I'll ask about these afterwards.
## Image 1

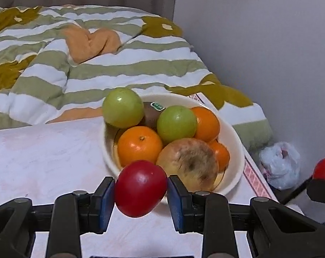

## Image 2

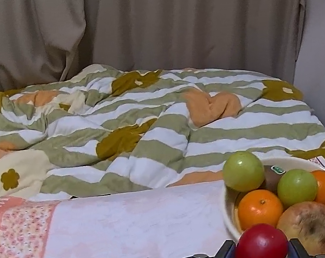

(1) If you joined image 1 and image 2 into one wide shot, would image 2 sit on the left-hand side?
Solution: yes
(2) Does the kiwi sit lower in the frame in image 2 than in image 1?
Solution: yes
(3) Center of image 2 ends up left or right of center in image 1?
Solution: left
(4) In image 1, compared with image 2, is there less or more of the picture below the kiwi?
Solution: more
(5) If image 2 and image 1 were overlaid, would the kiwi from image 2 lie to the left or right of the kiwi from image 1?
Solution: right
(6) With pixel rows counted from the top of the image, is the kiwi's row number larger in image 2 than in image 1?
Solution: yes
